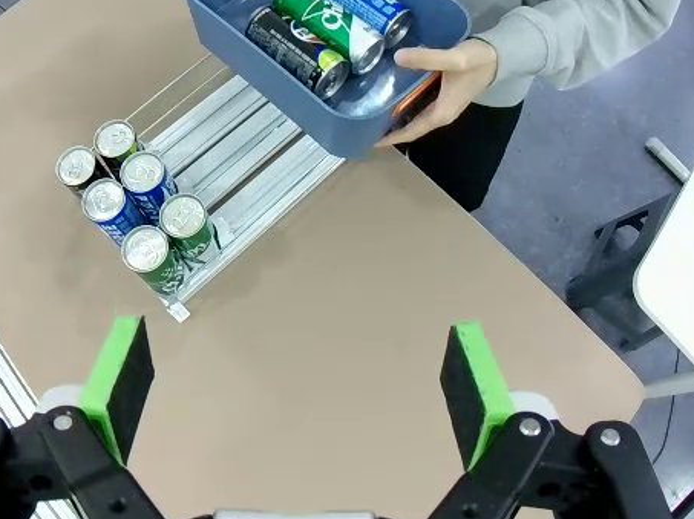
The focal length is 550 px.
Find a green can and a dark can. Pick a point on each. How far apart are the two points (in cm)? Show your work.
Green can: pixel (299, 2), depth: about 57.7 cm
Dark can: pixel (316, 66), depth: about 53.9 cm
Gap in the image plane: about 8.2 cm
Depth gap = 57.7 - 53.9 = 3.8 cm
Distance = sqrt(gap in the image plane^2 + depth gap^2) = sqrt(8.2^2 + 3.8^2) = 9.0 cm
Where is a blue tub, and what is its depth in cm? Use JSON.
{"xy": [347, 121], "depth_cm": 49.7}
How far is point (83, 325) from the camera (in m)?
0.678
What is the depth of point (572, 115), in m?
1.814
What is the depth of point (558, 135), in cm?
178.2
